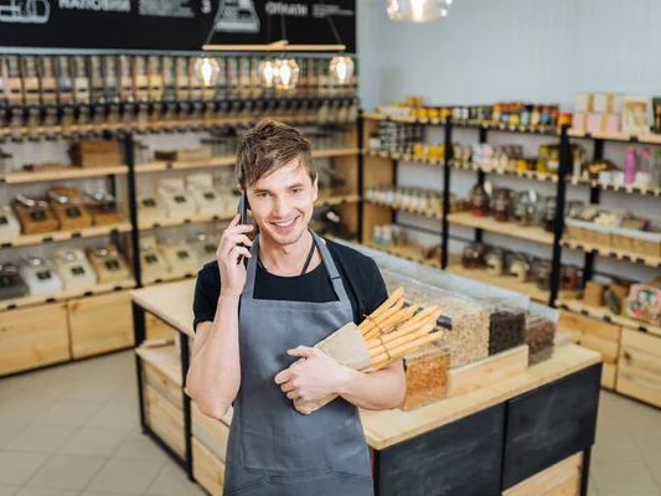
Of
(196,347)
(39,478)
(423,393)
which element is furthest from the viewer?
(39,478)

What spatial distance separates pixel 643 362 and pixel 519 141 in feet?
6.66

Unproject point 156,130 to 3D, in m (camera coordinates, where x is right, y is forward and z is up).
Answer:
(-1.30, 5.44, 0.88)

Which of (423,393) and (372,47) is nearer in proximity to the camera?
(423,393)

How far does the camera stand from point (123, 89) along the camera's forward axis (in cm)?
526

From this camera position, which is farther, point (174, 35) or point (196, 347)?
point (174, 35)

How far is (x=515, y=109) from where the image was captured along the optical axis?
17.1 ft

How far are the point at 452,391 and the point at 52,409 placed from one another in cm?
287

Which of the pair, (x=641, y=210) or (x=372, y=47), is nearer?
(x=641, y=210)

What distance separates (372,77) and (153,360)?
407 centimetres

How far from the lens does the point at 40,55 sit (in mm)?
4958

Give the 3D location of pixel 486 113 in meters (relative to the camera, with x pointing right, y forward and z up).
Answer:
(1.19, 5.48, 1.03)

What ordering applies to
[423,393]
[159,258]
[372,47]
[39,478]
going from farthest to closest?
[372,47] > [159,258] > [39,478] > [423,393]

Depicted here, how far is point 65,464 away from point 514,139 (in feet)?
13.0

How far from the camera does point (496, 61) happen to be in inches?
227

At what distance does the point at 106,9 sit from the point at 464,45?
2.86 meters

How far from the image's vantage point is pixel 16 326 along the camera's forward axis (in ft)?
16.4

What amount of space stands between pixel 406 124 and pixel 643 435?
10.7 feet

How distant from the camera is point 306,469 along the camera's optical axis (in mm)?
1802

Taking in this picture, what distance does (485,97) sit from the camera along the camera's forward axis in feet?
19.4

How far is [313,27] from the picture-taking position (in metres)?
6.46

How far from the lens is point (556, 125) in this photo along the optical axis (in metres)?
4.92

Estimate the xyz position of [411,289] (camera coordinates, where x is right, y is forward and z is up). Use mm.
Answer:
(357, 3186, -184)
